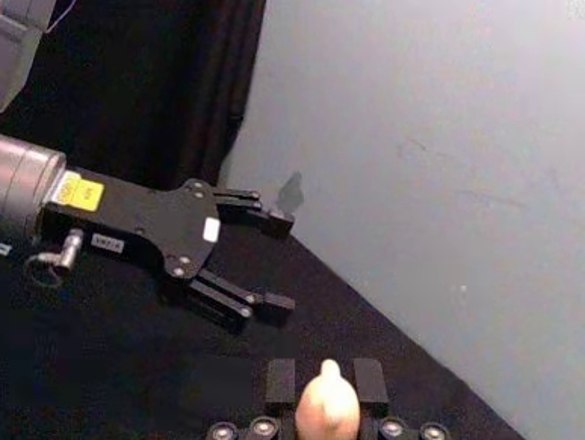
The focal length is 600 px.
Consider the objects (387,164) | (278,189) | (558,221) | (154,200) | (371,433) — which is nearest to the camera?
(371,433)

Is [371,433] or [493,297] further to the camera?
[493,297]

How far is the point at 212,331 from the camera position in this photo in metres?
0.52

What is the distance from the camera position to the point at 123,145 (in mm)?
962

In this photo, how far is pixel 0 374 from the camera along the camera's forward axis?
0.39 metres

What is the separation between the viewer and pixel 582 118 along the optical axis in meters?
0.46

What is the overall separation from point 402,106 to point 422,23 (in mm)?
90

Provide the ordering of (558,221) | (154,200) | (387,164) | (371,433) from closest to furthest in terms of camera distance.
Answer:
(371,433), (154,200), (558,221), (387,164)

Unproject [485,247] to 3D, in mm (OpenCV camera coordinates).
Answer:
(175, 24, 537)

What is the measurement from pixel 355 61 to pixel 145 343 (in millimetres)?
431

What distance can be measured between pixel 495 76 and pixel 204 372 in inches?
14.26

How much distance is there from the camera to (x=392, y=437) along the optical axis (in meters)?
0.13

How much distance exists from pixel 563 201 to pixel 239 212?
0.869ft

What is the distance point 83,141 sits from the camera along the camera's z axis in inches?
36.60

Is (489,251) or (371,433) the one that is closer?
(371,433)

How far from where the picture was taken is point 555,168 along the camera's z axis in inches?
18.90

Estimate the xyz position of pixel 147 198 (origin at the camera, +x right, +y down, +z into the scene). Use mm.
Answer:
(-86, -13, 355)

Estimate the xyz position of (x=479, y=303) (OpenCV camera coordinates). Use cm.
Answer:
(17.0, 7.5, 54.0)

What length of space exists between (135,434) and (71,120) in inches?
25.77

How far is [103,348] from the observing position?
0.45m

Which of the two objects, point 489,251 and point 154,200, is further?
point 489,251

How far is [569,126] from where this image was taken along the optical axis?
47.1cm

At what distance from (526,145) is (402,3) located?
0.24m
